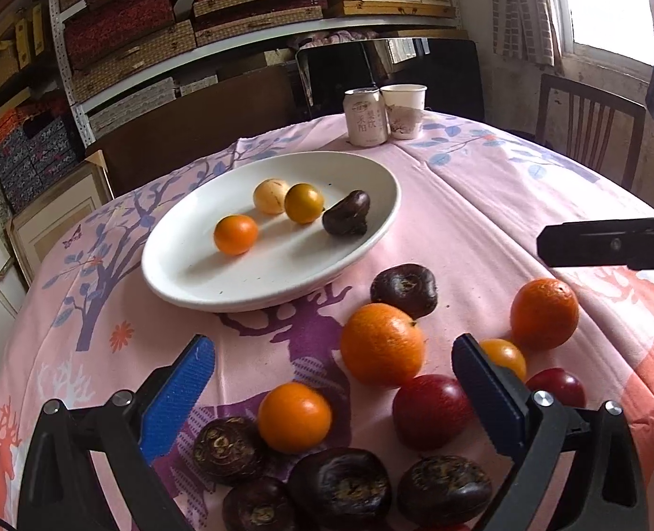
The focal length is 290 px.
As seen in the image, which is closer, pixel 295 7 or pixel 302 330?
pixel 302 330

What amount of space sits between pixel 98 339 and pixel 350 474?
0.26 metres

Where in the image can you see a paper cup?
(404,111)

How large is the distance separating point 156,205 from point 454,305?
0.45 m

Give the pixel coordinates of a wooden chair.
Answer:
(587,130)

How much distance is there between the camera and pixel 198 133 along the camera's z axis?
3.188ft

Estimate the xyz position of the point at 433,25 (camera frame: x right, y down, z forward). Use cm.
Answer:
(54.3, -122.8, 104.0)

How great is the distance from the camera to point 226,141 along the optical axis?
3.374 ft

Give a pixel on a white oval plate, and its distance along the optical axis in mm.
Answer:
(185,272), 249 mm

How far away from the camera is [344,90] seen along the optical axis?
1006mm

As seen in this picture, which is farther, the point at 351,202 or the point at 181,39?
the point at 181,39

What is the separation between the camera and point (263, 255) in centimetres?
25.0

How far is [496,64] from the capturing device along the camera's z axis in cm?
103.3

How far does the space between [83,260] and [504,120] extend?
1761 millimetres

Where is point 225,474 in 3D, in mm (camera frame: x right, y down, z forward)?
(-49, 101, 108)

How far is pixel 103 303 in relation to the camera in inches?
9.84

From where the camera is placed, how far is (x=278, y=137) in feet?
1.74

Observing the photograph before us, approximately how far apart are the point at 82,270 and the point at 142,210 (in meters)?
0.15

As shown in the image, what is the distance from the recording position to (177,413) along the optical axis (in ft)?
0.25

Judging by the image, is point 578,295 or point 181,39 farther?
point 181,39

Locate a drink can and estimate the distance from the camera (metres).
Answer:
(366, 117), 0.393 metres
